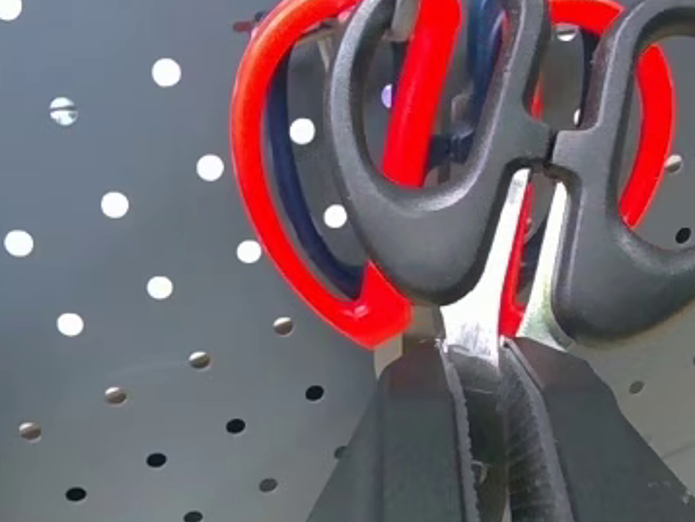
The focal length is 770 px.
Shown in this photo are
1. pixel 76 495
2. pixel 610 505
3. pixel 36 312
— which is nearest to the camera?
pixel 610 505

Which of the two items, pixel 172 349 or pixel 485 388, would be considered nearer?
pixel 485 388

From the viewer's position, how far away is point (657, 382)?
0.243 metres

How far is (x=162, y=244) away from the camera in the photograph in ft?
0.613

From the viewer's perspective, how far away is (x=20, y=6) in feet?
0.529

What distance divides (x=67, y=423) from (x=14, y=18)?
3.94 inches

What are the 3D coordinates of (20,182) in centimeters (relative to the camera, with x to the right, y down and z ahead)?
(-7.1, -1.7, 17.4)

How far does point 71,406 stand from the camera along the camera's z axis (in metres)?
0.201

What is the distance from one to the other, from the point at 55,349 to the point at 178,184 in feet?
0.172

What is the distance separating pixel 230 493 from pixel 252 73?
0.127 meters

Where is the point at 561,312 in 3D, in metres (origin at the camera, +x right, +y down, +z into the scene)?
(0.028, 0.007, 0.097)

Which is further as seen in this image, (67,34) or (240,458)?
(240,458)

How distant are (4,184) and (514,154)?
122 mm

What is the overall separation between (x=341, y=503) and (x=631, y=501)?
0.026 metres

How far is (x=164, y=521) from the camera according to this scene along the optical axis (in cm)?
22.5

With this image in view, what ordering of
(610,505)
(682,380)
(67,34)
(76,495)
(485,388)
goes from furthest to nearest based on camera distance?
1. (682,380)
2. (76,495)
3. (67,34)
4. (485,388)
5. (610,505)

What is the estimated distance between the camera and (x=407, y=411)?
77 mm

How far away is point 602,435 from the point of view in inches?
2.89

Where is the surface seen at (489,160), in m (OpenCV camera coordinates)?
(0.018, -0.013, 0.099)

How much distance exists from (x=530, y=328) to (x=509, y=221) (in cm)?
1.4

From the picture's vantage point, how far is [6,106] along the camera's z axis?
168 mm

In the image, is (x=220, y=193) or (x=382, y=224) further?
(x=220, y=193)

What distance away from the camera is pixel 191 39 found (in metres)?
0.168
